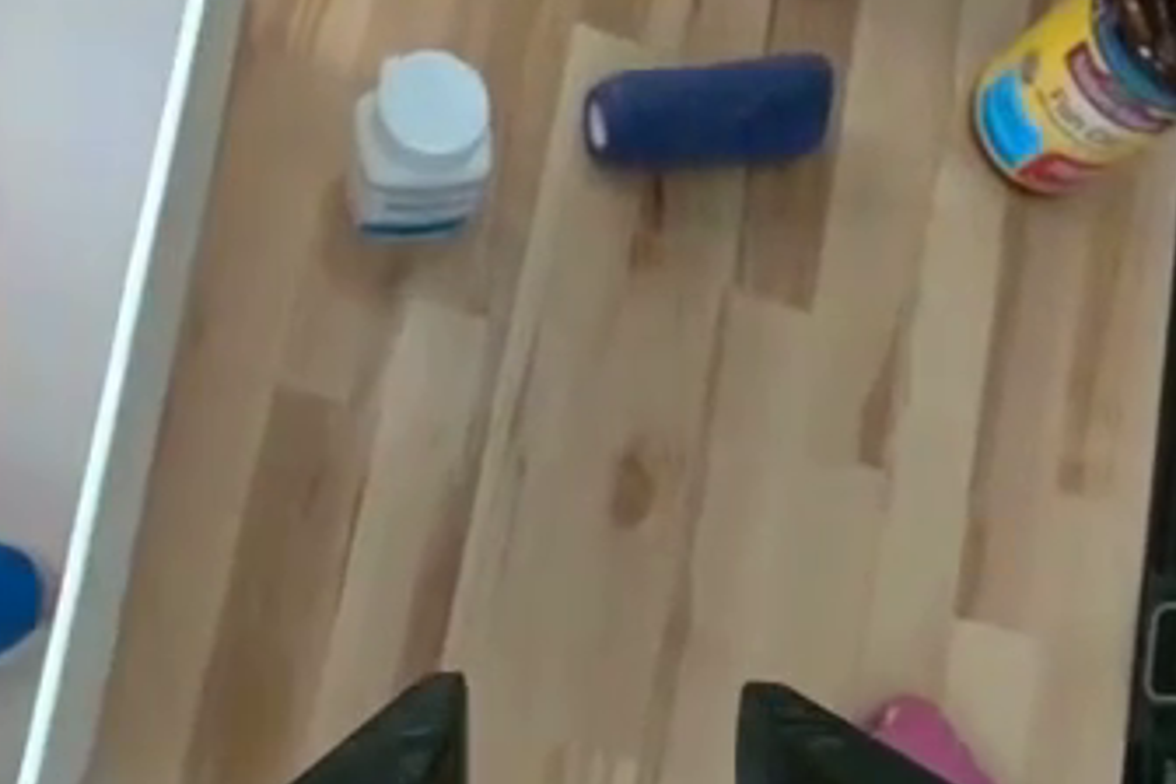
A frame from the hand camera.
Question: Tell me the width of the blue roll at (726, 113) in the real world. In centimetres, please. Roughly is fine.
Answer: 4 cm

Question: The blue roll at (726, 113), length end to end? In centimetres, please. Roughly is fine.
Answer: 11 cm

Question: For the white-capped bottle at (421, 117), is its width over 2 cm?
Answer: Yes

